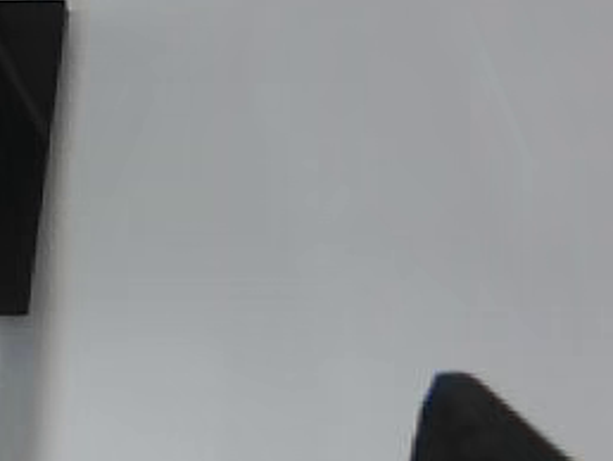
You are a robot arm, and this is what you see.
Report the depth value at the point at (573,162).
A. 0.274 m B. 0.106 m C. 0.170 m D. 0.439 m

D

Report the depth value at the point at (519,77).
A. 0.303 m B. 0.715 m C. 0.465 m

C

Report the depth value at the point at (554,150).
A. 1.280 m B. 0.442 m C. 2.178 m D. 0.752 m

B

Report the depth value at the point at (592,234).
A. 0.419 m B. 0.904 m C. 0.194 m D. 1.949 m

A

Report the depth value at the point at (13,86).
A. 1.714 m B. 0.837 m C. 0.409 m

C

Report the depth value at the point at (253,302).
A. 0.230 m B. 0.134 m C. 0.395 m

C

